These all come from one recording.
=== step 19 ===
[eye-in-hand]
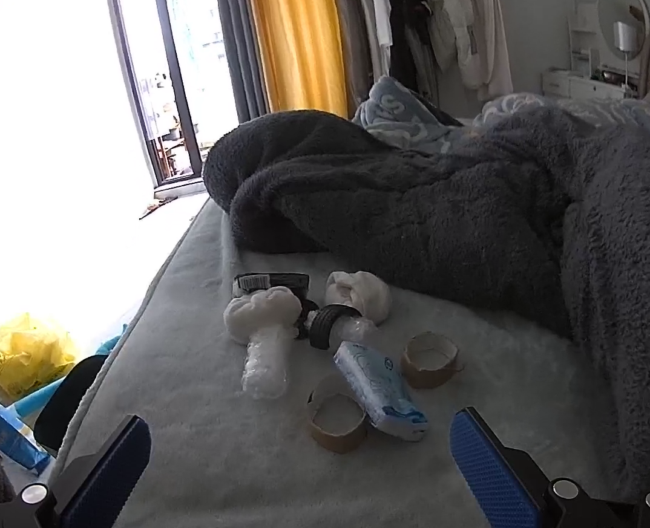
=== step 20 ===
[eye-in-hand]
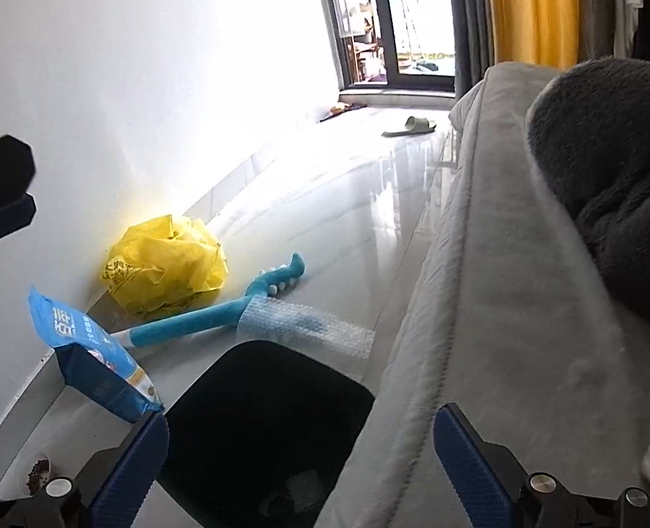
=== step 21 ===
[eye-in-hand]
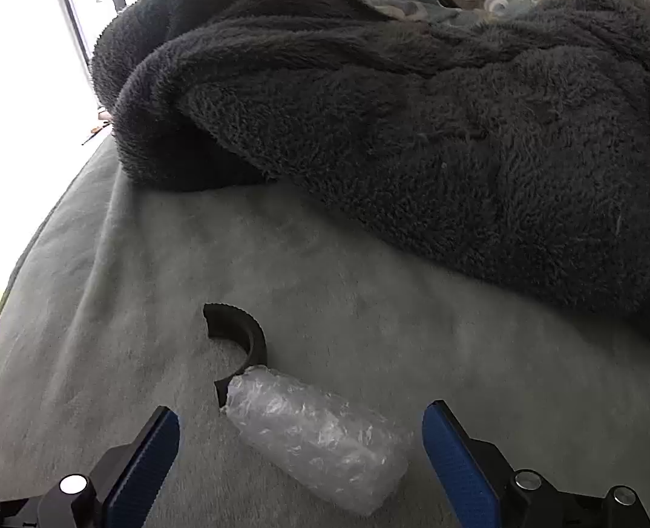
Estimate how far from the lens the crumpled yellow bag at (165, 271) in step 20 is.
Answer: 87.8 cm.
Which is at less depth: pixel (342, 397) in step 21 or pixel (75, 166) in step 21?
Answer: Pixel (342, 397) in step 21.
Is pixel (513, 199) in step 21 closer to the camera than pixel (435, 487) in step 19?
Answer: Yes.
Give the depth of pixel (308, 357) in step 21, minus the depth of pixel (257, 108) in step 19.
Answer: -176.5 cm.
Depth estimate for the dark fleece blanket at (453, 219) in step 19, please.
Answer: 38.0 cm.
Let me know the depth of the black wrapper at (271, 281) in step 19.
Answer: 35.3 cm.
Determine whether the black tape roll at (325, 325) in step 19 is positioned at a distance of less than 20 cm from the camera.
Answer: No.
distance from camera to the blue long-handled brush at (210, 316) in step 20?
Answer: 83.0 cm.
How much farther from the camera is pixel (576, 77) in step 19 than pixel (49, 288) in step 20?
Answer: 87.8 cm.
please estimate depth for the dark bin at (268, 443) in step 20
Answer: 55.4 cm.
